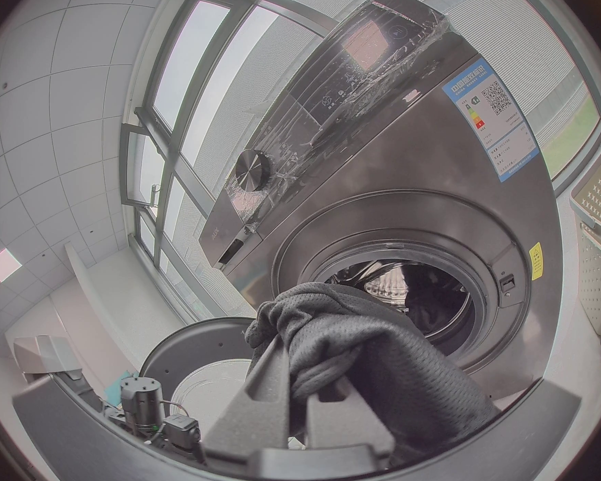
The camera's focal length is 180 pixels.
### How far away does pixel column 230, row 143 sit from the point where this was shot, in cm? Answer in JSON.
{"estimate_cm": 112.7}

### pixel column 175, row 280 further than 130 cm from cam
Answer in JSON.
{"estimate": true}

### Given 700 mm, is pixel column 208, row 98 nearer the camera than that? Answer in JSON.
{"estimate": false}

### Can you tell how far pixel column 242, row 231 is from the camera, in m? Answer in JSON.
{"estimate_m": 0.297}

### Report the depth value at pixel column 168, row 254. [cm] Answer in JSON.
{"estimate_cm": 226.6}

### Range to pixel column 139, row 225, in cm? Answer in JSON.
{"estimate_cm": 271.5}

